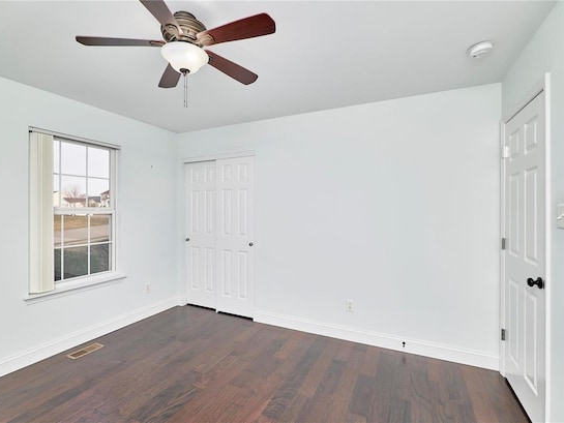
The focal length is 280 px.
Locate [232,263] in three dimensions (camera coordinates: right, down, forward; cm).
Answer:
(-69, 71, 380)

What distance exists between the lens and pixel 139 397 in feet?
6.78

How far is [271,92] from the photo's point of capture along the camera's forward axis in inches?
107

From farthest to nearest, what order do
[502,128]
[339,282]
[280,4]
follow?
1. [339,282]
2. [502,128]
3. [280,4]

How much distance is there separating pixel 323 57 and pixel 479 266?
2.28 m

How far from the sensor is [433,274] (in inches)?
110

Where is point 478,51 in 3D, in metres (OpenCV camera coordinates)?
(1.34, -1.10, 2.00)

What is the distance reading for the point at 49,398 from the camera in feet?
6.59

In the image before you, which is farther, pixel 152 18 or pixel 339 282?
pixel 339 282

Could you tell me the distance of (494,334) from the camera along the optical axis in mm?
2595

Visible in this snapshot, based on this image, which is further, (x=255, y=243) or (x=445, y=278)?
(x=255, y=243)

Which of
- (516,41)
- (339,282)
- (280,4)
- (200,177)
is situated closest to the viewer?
(280,4)

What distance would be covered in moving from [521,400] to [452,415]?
0.55 metres

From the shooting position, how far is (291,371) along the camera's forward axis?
2475 millimetres

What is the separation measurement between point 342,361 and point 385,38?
2675 mm

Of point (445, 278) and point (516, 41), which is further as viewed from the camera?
point (445, 278)

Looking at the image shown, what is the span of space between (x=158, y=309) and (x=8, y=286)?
1756mm

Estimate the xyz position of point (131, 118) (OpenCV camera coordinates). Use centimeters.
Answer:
(-190, -117, 342)

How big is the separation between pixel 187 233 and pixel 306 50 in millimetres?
3076

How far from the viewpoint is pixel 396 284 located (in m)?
2.93

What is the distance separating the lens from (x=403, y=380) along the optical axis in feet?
7.88

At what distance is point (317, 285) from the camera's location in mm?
3274

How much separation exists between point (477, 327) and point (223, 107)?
10.9 ft
